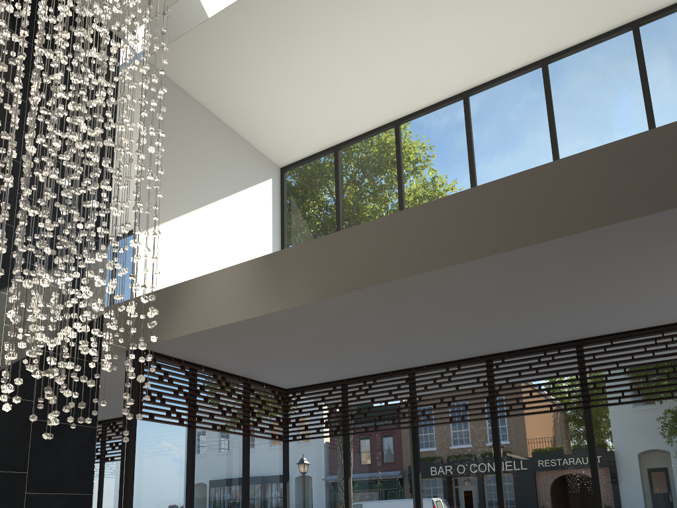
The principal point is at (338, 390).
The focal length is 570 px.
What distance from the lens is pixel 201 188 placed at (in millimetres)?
6387

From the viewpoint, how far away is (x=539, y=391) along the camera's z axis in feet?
18.0

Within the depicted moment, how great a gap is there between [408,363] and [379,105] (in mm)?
3142

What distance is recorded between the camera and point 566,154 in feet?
19.0

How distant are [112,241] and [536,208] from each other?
2.52 meters

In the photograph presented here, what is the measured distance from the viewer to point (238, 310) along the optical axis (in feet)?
15.1

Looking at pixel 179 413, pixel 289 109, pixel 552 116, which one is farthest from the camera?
pixel 289 109

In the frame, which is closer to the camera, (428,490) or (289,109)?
(428,490)

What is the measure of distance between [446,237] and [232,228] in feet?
12.2

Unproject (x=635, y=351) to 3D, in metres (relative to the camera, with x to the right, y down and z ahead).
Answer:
(2.68, -0.36, 5.15)

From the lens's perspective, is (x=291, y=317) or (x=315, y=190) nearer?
(x=291, y=317)

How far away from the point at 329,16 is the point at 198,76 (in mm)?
1601

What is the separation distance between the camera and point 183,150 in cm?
623

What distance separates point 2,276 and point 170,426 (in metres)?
1.95

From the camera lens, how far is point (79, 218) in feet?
12.6

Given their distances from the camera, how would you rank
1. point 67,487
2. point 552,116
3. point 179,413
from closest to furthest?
point 67,487
point 179,413
point 552,116

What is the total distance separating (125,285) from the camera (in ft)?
17.4

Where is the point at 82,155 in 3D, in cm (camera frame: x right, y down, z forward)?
(-182, -168, 406)

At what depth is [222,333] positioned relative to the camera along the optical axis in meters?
4.87

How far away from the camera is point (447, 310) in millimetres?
4487

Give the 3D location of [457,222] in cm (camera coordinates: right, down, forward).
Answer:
(78, -109, 371)

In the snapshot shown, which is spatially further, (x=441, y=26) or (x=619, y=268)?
(x=441, y=26)

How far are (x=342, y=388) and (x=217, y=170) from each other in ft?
9.63
